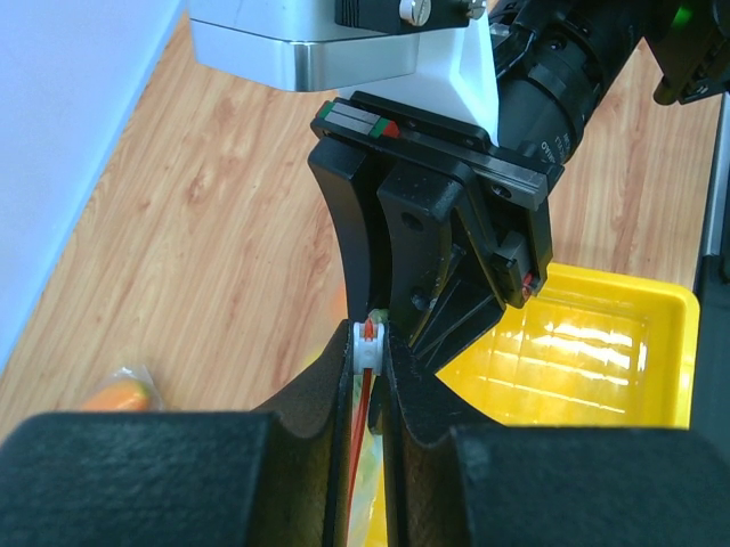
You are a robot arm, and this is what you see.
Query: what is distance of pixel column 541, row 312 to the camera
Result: 42.8 centimetres
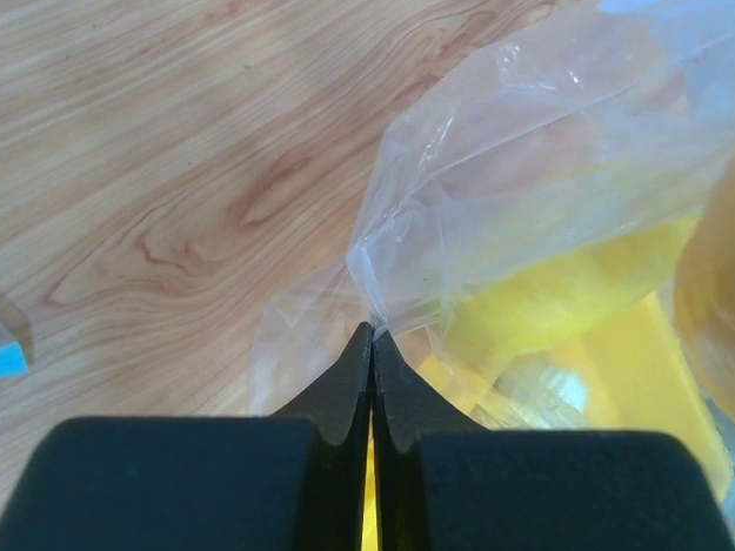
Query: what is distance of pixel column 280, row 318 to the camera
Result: 22.8 centimetres
